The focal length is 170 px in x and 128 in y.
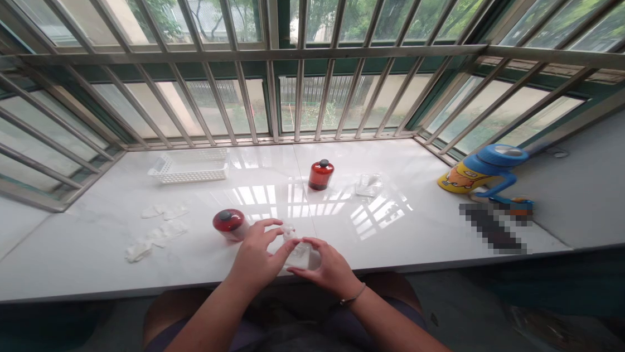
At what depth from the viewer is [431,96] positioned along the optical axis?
83.2 cm

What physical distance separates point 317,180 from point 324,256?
11.60 inches

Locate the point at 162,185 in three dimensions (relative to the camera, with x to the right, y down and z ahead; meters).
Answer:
(-0.559, 0.048, 0.560)

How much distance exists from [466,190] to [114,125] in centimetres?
137.7

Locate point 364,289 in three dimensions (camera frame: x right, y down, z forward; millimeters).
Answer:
(100, 303, 362)

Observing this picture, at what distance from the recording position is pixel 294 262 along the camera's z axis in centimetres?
37.4

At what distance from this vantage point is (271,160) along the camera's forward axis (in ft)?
3.36

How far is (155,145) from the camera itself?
0.70m

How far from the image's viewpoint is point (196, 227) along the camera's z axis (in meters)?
0.45

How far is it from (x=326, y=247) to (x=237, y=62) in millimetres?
726

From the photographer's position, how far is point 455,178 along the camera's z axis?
2.095ft

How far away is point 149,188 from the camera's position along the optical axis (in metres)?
0.54

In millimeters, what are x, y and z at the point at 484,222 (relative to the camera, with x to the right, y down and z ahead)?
(544, 201, 649)

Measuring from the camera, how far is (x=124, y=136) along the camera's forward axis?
2.172 ft

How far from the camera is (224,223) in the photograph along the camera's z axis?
0.36 meters
